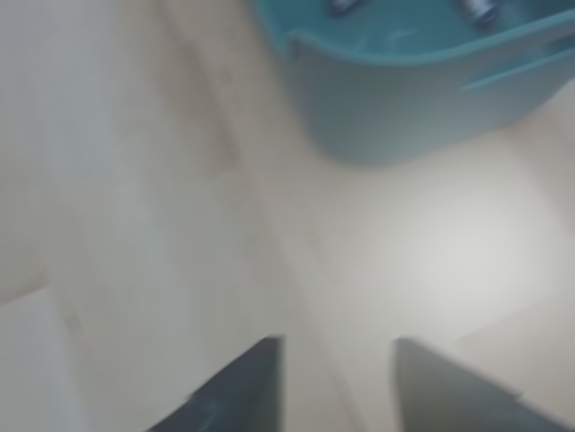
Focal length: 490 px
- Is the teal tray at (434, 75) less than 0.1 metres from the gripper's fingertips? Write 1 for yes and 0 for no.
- 1
